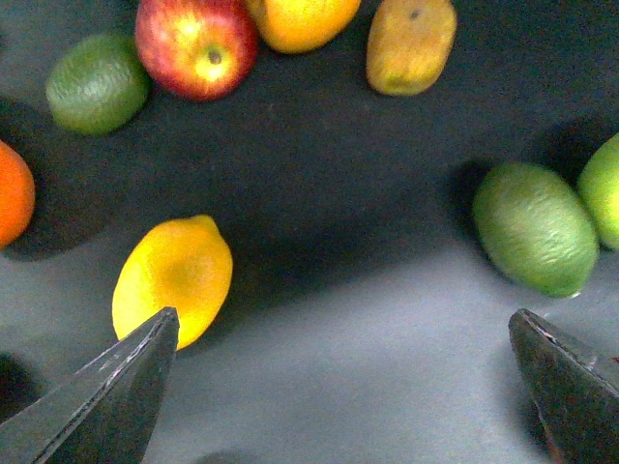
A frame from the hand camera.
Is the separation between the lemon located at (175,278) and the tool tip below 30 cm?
yes
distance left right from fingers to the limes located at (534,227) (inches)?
4.5 in right
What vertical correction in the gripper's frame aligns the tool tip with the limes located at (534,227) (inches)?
1.2 in down
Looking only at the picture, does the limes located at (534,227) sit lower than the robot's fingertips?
no
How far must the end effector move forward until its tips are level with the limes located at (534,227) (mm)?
about 109 mm
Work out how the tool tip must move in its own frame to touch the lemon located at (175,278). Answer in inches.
3.3 in left, 2.3 in down, 3.8 in forward
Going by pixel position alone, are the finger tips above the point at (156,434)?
yes
